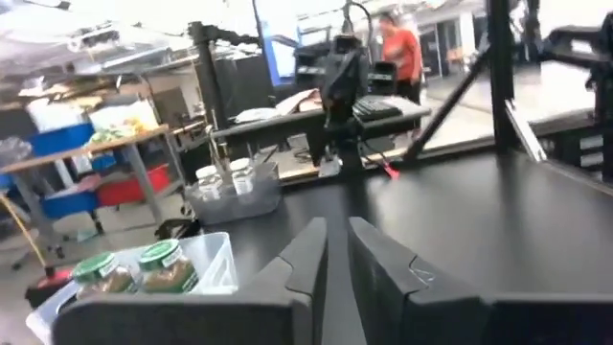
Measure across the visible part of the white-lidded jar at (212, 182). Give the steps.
Real size ≈ 5.2 cm
Opposite edges: (199, 185), (221, 180)
Apparent size = √((221 - 199)² + (185 - 180)²) = 23 px
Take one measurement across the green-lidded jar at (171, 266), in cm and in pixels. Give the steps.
Real size ≈ 5.0 cm
Opposite edges: (143, 271), (191, 263)
Apparent size = √((191 - 143)² + (271 - 263)²) = 49 px
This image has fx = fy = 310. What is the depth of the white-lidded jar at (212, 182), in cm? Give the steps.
Distance from the camera = focal length × real size / apparent size = 310 × 5.2 / 23 = 70.1 cm
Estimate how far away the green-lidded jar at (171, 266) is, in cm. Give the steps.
Distance from the camera = focal length × real size / apparent size = 310 × 5.0 / 49 = 31.6 cm
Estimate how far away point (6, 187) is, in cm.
302.3
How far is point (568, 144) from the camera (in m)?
0.685
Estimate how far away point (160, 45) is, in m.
4.840
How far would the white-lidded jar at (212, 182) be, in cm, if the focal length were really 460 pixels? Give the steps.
Distance from the camera = focal length × real size / apparent size = 460 × 5.2 / 23 = 104.0 cm
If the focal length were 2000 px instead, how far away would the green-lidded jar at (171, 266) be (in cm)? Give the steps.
Distance from the camera = focal length × real size / apparent size = 2000 × 5.0 / 49 = 204.1 cm
